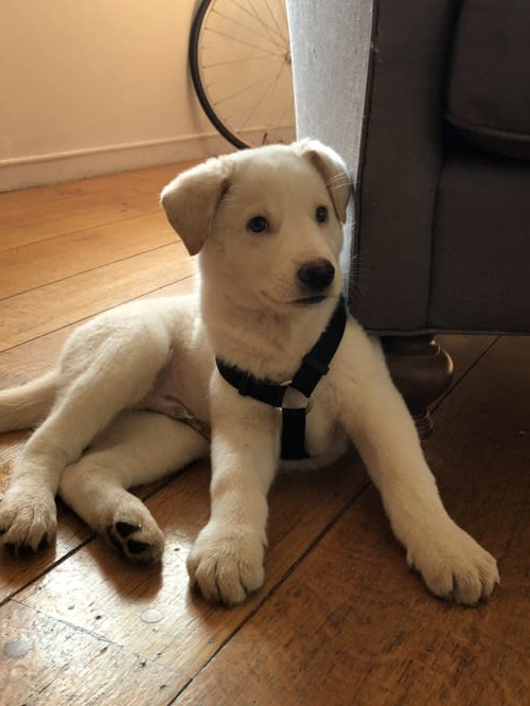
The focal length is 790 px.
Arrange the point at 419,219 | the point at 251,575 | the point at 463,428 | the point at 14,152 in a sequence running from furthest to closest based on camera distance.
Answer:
1. the point at 14,152
2. the point at 463,428
3. the point at 419,219
4. the point at 251,575

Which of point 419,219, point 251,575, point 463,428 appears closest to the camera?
point 251,575

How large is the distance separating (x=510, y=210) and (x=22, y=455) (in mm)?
816

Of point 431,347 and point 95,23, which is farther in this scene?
point 95,23

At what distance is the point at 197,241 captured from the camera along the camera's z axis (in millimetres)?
1152

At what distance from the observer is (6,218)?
270 cm

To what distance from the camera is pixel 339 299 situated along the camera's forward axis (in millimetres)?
1245

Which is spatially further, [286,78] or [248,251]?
[286,78]

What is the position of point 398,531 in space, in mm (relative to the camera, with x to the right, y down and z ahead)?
(173, 232, 1060)

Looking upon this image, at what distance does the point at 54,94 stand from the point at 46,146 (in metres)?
0.22

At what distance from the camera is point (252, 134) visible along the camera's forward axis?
4369 mm

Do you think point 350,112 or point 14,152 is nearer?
point 350,112

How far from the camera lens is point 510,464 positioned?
4.36ft

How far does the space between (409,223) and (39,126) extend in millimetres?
2393

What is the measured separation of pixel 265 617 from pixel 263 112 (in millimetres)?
3857

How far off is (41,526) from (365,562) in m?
0.43

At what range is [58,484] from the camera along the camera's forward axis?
117cm

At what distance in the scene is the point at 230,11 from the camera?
13.0 feet

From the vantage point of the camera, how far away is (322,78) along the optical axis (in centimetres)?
140

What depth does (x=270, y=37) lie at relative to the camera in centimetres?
424

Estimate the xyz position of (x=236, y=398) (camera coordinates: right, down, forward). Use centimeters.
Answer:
(-4, 7, 122)

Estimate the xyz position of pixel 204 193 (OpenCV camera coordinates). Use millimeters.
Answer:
(-89, -233, 1138)

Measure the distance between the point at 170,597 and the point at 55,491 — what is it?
0.28 m
